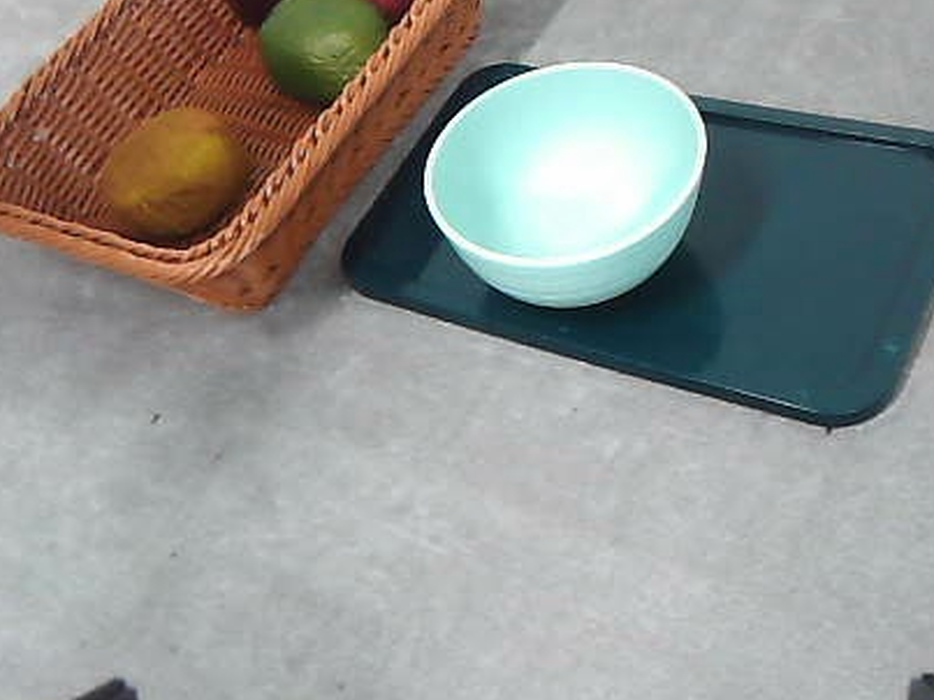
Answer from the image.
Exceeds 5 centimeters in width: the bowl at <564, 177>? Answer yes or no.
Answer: yes
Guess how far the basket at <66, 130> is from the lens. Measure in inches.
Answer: ~21.9 inches
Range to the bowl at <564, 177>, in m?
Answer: ~0.493 meters
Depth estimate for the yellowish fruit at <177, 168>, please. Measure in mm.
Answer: ~501 millimeters
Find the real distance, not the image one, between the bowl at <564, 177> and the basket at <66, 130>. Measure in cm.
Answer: ~27.1 centimeters
